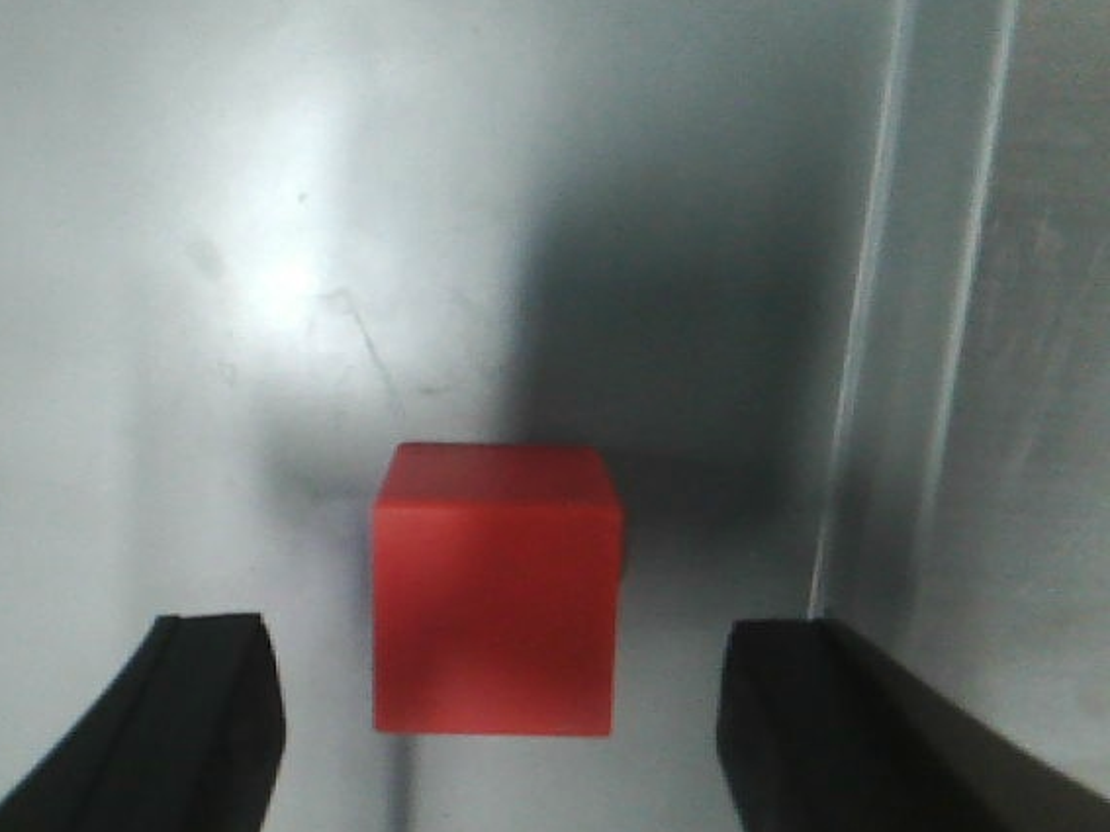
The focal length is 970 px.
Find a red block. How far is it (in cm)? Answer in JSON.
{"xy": [498, 539], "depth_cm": 13.6}
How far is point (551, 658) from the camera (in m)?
0.140
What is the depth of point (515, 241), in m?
0.161
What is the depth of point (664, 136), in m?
0.156
